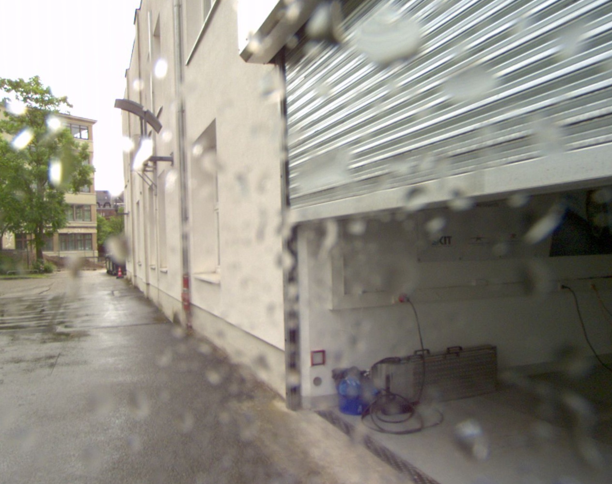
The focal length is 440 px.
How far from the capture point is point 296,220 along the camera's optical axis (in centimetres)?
365

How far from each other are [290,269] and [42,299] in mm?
13393

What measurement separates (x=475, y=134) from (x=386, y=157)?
583 millimetres

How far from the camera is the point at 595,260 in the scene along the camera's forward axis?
5548 millimetres

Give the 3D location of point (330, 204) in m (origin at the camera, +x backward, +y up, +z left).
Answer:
(-3.16, 0.25, -0.13)

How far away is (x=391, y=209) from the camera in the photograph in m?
2.60

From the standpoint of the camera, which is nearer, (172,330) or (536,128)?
(536,128)

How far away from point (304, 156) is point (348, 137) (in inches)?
23.8

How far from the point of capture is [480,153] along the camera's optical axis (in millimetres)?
2053

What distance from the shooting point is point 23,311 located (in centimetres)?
1149

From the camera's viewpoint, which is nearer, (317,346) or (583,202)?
(583,202)

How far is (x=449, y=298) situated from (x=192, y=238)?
4.50 metres

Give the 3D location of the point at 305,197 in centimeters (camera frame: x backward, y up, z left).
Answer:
(-352, 34, 4)

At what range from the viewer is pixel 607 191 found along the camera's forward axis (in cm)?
164

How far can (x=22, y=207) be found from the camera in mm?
32412

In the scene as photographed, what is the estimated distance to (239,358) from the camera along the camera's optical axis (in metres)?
5.27

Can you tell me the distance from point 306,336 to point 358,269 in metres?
0.79

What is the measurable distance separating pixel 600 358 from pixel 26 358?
772cm

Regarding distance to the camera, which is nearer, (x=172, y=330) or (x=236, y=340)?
(x=236, y=340)

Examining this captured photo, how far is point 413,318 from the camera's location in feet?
14.5

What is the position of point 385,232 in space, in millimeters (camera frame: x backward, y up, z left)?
(-2646, 48, -415)

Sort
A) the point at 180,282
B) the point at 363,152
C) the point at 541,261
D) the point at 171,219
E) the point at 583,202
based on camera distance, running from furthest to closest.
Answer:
the point at 171,219 → the point at 180,282 → the point at 541,261 → the point at 363,152 → the point at 583,202

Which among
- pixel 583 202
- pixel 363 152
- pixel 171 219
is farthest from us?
pixel 171 219
